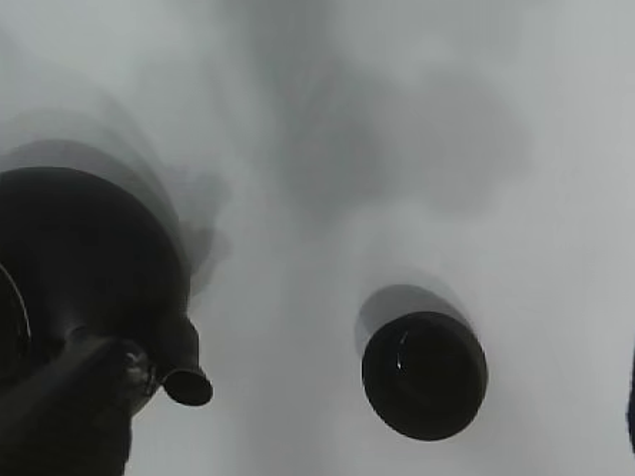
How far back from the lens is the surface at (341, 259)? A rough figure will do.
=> The depth is 13 in.
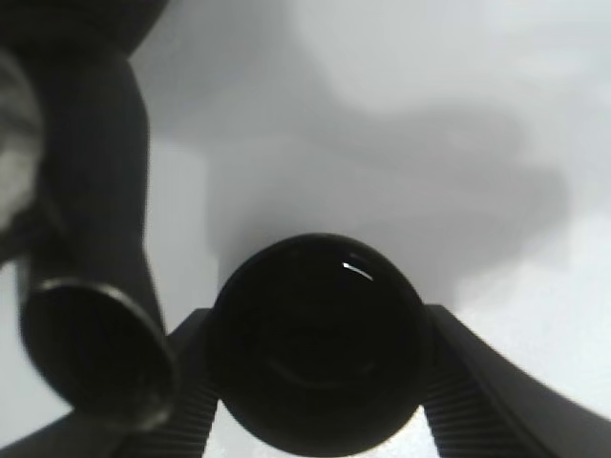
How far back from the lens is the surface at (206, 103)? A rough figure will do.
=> The depth is 5 in.
